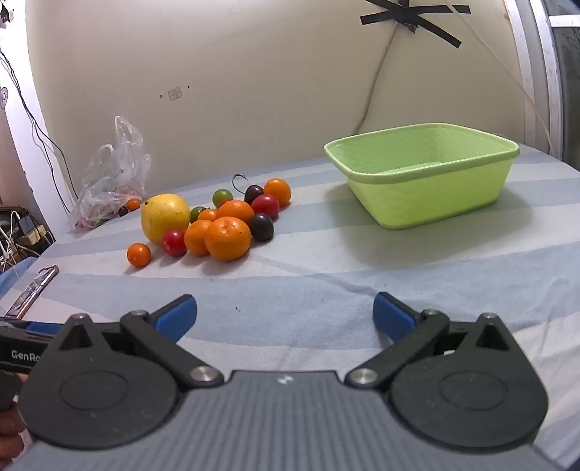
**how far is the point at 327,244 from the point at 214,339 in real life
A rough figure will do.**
12 centimetres

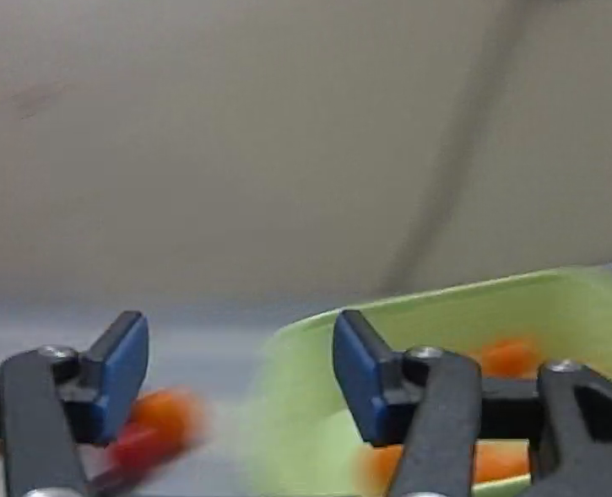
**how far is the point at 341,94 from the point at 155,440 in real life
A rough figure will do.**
31 centimetres

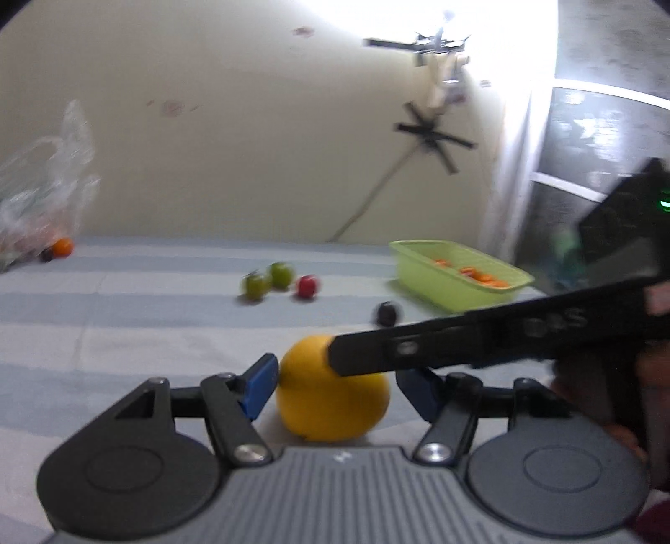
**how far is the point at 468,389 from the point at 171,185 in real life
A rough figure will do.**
51 centimetres

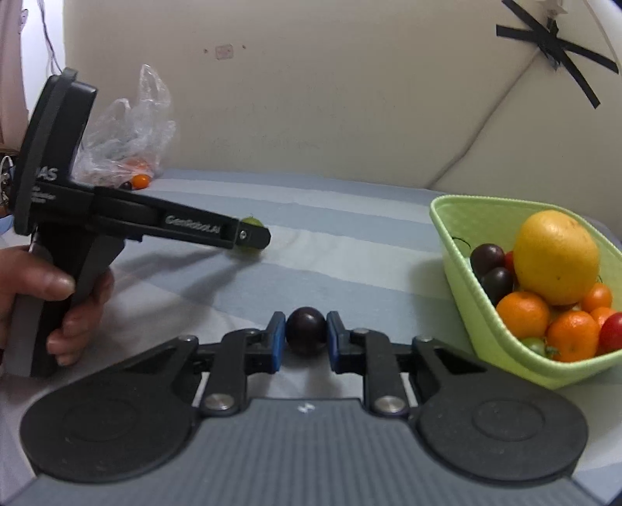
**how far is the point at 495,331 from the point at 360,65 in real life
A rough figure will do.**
38 centimetres

